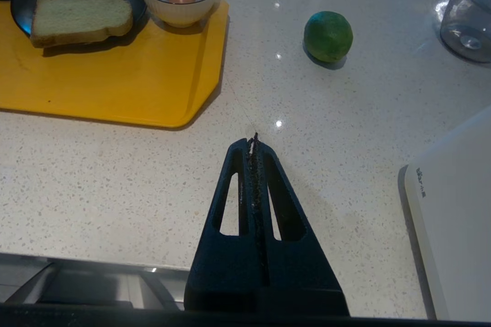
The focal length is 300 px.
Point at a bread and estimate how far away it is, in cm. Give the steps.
Position in the image: (69, 21)
Edge pixels: (32, 23), (132, 23)
Span in the image = 132 − 32 = 100 px
Real span ≈ 13.1 cm
Distance from the camera = focal length × real span / span in the image = 300 × 13.1 / 100 = 39.3 cm
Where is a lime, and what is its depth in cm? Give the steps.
Position in the image: (328, 39)
Edge pixels: (303, 37), (353, 37)
Span in the image = 353 − 303 = 50 px
Real span ≈ 6.7 cm
Distance from the camera = focal length × real span / span in the image = 300 × 6.7 / 50 = 40.2 cm
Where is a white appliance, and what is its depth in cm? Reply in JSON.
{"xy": [457, 178], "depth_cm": 26.8}
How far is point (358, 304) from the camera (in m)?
0.294
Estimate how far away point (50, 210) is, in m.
0.316
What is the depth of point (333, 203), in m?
0.343
